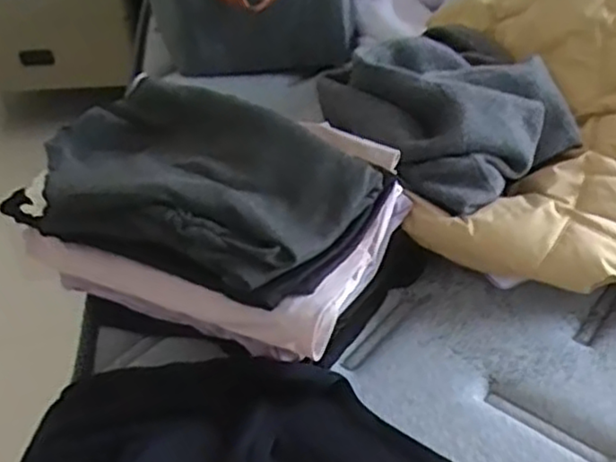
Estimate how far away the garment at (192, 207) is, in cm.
58.9
